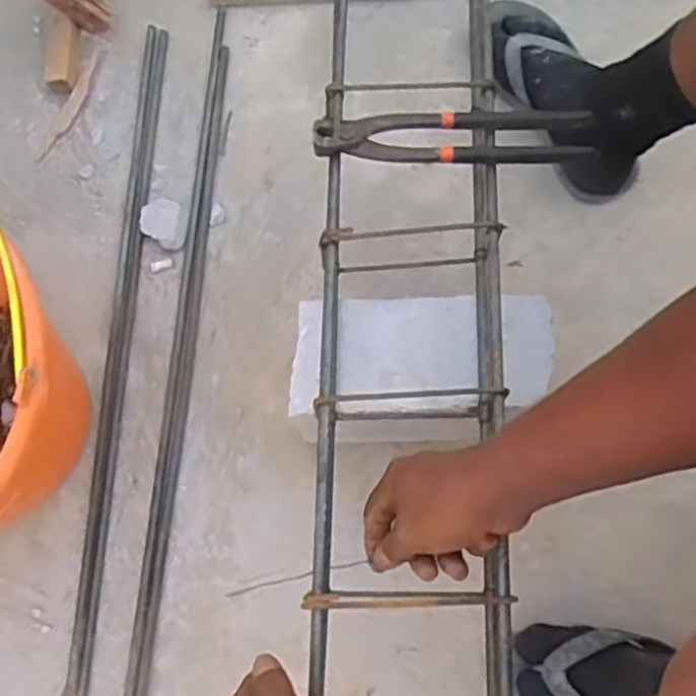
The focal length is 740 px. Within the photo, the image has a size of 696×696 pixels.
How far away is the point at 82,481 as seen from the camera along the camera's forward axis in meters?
0.766

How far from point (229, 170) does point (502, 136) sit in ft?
1.121

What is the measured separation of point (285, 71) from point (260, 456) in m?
0.469

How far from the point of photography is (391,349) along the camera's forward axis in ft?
2.075

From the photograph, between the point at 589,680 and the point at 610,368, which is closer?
the point at 610,368

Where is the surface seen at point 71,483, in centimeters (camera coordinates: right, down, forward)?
(-28.8, 14.1, 76.9)

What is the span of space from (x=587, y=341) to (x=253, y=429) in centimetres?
37.3

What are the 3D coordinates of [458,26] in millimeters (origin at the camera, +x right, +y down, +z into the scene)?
(132, -386, 888)

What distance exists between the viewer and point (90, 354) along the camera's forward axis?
2.564ft

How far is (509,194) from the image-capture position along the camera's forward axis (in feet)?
2.650

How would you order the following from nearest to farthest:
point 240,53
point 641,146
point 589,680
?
point 589,680 → point 641,146 → point 240,53

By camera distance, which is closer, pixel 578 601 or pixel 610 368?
pixel 610 368

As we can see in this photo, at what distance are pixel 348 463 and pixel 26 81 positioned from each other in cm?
61.3

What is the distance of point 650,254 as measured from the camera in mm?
791

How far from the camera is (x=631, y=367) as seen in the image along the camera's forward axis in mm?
370

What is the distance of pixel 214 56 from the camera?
880 mm

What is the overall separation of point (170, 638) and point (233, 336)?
1.006ft

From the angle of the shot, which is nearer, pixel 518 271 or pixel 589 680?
pixel 589 680

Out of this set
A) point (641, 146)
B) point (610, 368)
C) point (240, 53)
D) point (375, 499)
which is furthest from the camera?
point (240, 53)

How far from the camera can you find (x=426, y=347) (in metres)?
0.633

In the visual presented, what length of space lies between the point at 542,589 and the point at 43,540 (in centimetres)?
50.5

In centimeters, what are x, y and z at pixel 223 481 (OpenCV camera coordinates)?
(-12.6, 13.5, 75.1)

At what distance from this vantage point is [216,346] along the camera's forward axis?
78.1 centimetres
